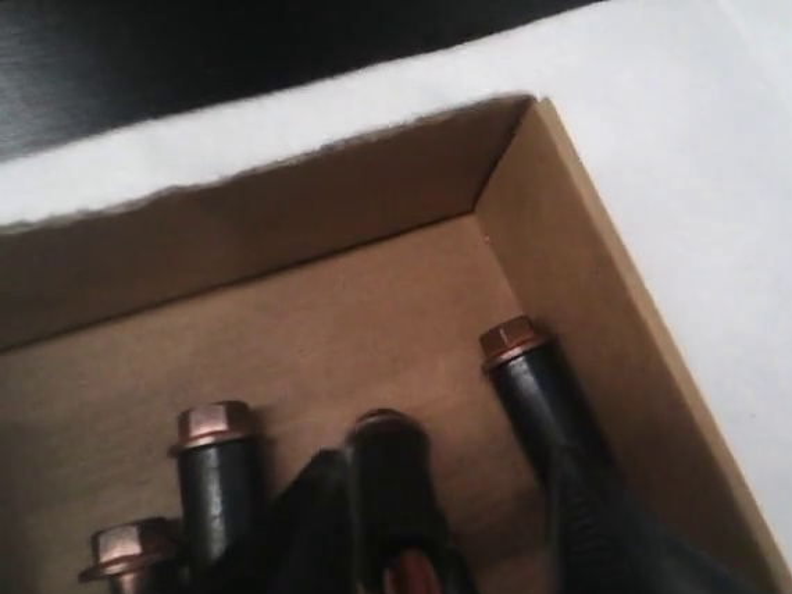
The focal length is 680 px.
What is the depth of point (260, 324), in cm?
17.8
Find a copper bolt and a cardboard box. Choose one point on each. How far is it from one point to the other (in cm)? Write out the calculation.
Copper bolt: pixel (514, 337), depth ~ 17.8 cm
Cardboard box: pixel (341, 316), depth ~ 18.3 cm
Offset across the image ~ 4.6 cm
Depth offset = 18.3 - 17.8 = 0.5 cm
Distance = sqrt(offset across the image**2 + depth offset**2) = sqrt(4.6**2 + 0.5**2) = 4.6 cm
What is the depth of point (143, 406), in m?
0.167
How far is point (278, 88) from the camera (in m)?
0.203
